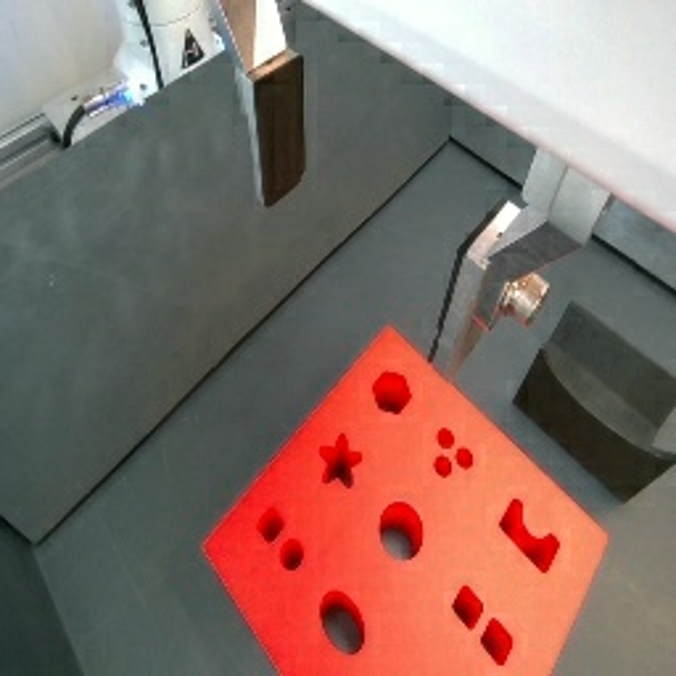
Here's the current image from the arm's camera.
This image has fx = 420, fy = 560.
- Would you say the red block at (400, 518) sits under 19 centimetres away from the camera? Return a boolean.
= false
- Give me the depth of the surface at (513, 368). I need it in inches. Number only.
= 17.6
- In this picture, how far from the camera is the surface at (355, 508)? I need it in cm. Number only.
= 33.3
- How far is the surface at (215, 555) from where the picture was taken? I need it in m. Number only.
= 0.319
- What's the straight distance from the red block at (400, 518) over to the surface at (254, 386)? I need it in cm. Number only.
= 18.3
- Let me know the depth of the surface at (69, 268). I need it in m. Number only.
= 0.368
